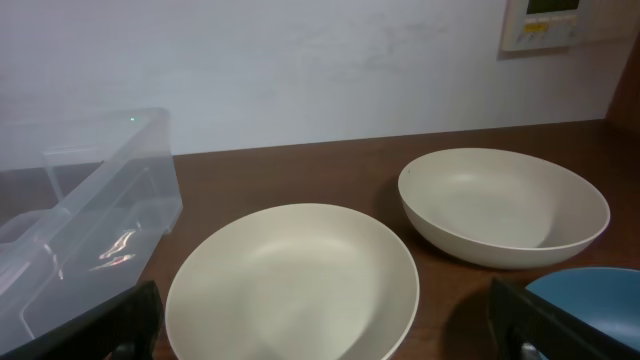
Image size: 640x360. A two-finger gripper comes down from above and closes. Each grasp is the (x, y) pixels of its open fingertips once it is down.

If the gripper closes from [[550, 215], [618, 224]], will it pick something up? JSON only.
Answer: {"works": true}

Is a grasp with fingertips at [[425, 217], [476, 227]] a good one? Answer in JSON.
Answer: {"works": false, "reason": "misses"}

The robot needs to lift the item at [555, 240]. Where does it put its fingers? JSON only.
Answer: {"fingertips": [[390, 180], [448, 199]]}

